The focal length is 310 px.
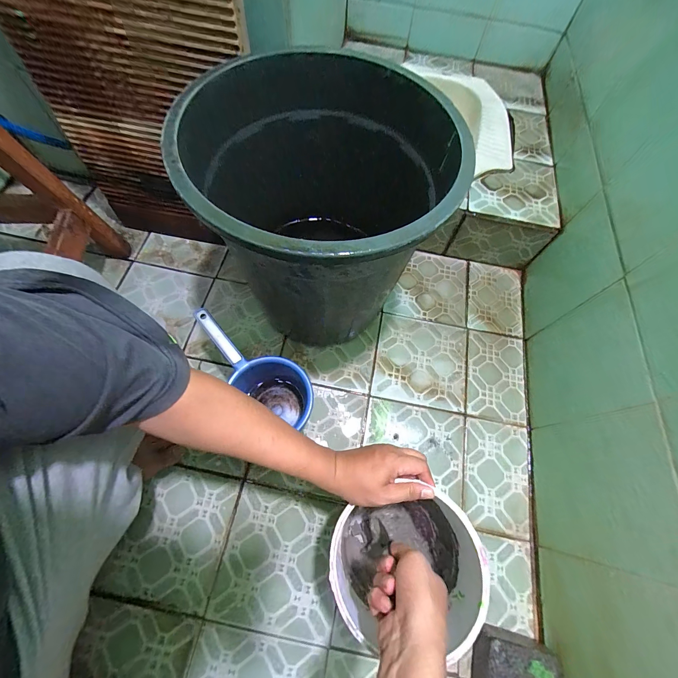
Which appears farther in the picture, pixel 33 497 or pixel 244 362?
pixel 244 362

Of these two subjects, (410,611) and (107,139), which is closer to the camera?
(410,611)

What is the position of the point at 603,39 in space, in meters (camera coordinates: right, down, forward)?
(0.612, -0.694, 0.708)

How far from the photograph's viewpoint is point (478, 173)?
724 millimetres

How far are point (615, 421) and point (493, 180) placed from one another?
22.27 inches

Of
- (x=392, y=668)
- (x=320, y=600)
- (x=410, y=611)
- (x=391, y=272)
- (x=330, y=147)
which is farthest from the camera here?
(x=330, y=147)

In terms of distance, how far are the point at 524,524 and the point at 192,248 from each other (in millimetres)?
950

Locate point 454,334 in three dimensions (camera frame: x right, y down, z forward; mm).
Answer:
(266, -9, 706)

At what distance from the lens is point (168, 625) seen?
479mm

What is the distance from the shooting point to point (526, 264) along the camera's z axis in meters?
0.77

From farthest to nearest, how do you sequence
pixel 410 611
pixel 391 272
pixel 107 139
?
1. pixel 107 139
2. pixel 391 272
3. pixel 410 611

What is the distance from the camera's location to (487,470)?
1.945 feet

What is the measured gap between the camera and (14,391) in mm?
210

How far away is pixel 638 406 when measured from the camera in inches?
16.62

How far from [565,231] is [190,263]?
0.87 metres

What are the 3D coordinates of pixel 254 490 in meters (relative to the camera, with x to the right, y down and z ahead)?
(-0.154, 0.276, 0.559)

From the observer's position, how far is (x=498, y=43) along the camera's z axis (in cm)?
107.1

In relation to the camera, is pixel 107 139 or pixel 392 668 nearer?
pixel 392 668

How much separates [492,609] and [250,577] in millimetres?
406

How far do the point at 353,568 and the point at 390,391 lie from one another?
12.35 inches

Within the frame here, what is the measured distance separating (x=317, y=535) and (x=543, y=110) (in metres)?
1.20

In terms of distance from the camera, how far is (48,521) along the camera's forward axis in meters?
0.28

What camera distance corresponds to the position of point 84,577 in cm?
33.7
